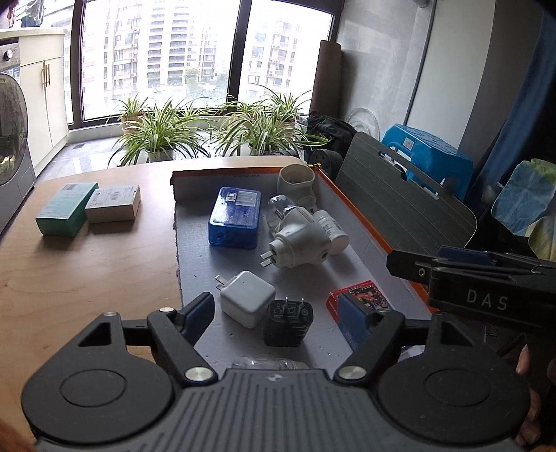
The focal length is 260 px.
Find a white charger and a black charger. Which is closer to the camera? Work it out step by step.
White charger: pixel (246, 299), depth ≈ 21.7 cm
Black charger: pixel (288, 323), depth ≈ 18.9 cm
Compare the depths: 18.9 < 21.7
Closer to the camera: black charger
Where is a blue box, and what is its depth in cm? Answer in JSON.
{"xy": [234, 217], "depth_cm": 29.3}
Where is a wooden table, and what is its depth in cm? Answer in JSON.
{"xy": [87, 278], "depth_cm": 23.0}
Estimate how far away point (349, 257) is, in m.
0.324
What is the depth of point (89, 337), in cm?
6.8
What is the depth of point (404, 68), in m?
1.037
